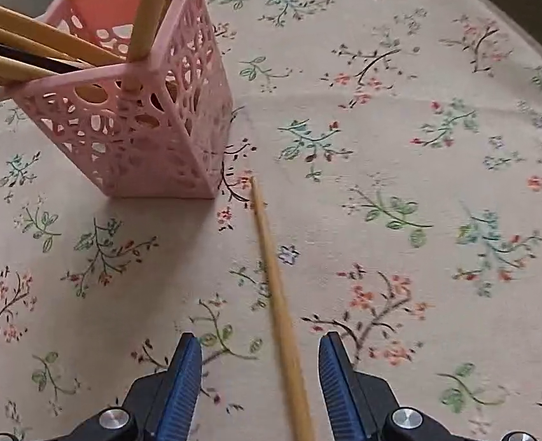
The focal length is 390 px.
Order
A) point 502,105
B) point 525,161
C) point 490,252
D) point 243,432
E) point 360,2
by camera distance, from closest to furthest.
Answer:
point 243,432
point 490,252
point 525,161
point 502,105
point 360,2

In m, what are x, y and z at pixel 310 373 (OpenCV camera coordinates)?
(0.017, 0.065, 0.158)

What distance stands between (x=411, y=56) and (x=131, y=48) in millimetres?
195

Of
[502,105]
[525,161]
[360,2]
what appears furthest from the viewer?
[360,2]

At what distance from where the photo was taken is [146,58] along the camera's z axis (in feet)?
0.382

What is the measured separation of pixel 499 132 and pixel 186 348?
0.696 feet

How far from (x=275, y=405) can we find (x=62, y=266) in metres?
0.137

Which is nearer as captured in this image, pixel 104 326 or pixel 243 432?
pixel 243 432

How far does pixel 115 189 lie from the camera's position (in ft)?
0.671

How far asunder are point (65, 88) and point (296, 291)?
12.9cm

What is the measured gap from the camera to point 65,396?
0.161 m

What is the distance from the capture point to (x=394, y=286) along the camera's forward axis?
0.563 ft

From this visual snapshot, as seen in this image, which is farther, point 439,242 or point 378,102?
point 378,102

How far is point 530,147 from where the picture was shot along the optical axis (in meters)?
0.199

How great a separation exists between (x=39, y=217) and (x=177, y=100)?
0.135m

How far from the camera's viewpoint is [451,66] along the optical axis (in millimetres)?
232

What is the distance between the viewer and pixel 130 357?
0.169 meters

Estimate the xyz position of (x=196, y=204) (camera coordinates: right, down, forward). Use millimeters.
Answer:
(-39, -9, 204)

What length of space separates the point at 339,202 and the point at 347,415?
128mm

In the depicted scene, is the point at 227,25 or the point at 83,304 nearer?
the point at 83,304

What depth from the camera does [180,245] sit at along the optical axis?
19.3cm

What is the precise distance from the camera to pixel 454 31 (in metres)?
0.243

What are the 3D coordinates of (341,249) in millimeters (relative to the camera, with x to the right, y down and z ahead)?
(33, 13, 183)
